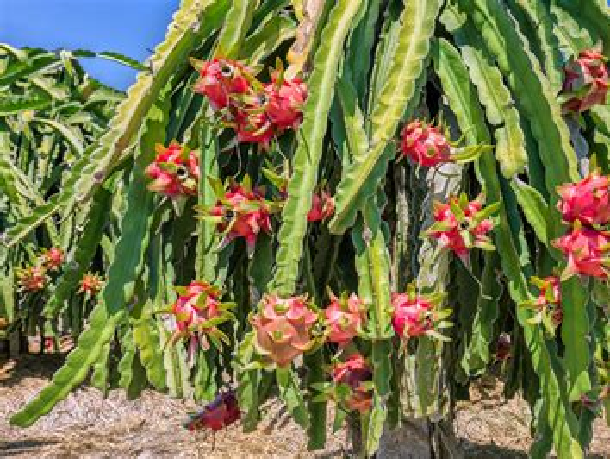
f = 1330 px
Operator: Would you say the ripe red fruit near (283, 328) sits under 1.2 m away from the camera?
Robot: no
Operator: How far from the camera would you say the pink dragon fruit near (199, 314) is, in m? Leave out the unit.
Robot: 2.24
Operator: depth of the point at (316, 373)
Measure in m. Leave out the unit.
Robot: 2.37
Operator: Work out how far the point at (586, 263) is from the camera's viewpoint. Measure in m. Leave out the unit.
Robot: 2.14
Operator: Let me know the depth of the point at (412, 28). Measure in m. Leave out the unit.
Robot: 2.44
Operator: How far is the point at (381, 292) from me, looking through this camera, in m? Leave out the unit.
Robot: 2.25
